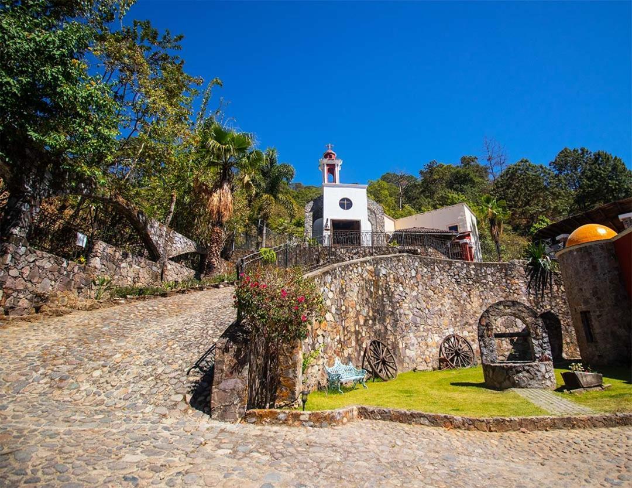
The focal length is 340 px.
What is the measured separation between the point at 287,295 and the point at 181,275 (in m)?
13.3

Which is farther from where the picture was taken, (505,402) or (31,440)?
(505,402)

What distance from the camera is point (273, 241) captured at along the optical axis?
24.0 metres

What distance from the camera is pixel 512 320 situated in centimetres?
1781

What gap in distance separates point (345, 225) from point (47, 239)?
831 inches

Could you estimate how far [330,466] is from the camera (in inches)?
188

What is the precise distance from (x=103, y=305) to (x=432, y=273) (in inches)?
567

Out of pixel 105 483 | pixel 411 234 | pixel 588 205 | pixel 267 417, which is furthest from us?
pixel 588 205

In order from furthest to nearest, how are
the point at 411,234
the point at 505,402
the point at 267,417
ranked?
the point at 411,234, the point at 505,402, the point at 267,417

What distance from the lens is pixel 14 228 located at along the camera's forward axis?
1092 cm

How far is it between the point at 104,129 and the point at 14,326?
6586mm

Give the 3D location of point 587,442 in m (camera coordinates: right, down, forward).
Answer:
(5.08, 3.72, 6.35)

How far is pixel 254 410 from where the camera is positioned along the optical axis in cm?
640

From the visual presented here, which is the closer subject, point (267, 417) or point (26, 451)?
point (26, 451)

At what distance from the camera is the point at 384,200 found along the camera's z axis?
1923 inches

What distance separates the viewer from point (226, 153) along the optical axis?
56.3ft

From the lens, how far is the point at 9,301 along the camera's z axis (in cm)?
1029

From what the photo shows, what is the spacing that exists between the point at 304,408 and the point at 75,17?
1627 centimetres

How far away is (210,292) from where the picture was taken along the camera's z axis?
1500 cm

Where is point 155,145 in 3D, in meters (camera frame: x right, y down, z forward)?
(-7.64, -4.69, 16.19)

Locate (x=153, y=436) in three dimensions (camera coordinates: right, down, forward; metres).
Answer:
(-2.56, 3.03, 5.35)

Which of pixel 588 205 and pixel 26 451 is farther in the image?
pixel 588 205

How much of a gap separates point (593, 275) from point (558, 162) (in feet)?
131
